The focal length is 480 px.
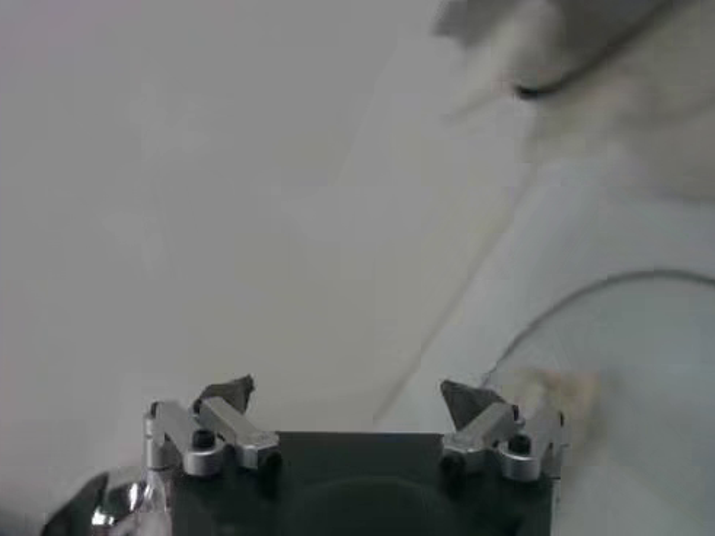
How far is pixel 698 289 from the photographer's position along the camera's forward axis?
304 mm

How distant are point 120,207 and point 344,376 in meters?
0.353

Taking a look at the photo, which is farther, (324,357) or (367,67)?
(324,357)

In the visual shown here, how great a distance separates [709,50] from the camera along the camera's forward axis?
0.709 ft

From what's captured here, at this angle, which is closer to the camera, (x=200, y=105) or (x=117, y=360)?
(x=200, y=105)

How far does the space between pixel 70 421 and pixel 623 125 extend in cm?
68.7

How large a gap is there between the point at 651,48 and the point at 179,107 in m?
0.484

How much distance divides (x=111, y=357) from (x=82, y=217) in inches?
7.15

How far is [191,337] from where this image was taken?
60.3cm

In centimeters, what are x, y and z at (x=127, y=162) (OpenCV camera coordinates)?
(-27.6, -12.6, 55.7)

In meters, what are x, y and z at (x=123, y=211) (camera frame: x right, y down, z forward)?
(-0.287, -0.068, 0.569)

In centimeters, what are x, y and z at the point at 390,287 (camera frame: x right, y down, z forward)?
(4.2, 2.5, 61.4)

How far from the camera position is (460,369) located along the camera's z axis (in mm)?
514

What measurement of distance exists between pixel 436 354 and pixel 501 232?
16.9 cm

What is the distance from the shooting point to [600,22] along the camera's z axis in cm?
21.9

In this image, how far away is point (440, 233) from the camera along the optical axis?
1.990 ft

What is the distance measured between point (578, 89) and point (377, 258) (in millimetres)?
371

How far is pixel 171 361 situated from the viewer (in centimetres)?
60.7

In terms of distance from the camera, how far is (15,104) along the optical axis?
1.725 feet

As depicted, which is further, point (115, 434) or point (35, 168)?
point (115, 434)

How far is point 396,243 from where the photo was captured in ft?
1.983
